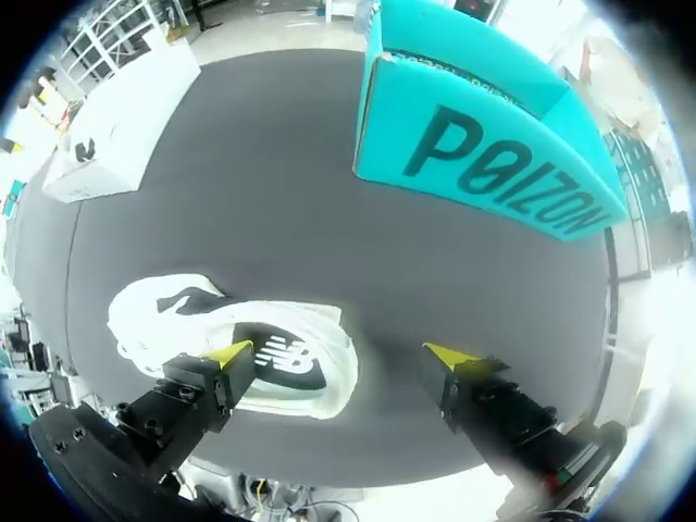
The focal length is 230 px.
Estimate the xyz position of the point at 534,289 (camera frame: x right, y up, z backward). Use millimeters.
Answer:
(279, -39, -241)

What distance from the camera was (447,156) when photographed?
177 mm

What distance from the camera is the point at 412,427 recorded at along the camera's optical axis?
210 millimetres

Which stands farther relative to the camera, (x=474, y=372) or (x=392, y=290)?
(x=392, y=290)

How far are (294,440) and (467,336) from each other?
0.23 metres

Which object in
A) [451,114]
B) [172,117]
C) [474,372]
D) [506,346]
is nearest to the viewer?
[474,372]

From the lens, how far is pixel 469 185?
212 millimetres

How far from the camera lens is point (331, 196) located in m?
0.24

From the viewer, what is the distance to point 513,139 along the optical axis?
12.7 centimetres

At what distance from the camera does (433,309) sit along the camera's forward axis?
232 millimetres

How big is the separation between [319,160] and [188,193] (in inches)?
6.83

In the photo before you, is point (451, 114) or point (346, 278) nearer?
point (451, 114)

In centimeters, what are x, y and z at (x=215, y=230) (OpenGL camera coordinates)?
(-14.3, 3.7, -23.4)

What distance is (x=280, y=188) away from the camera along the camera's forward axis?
0.24 metres

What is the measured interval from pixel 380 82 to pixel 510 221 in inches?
10.29

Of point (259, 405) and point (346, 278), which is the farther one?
point (346, 278)

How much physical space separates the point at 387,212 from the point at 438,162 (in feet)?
0.26

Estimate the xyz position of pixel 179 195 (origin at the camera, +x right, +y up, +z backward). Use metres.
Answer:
(-0.211, 0.088, -0.238)

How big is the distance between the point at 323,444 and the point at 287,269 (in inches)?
8.17

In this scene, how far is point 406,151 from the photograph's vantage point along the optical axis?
0.612ft

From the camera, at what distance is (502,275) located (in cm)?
24.2

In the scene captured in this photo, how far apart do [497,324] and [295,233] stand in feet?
0.88

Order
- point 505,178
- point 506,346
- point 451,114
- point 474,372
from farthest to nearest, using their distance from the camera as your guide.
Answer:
point 506,346 → point 505,178 → point 451,114 → point 474,372
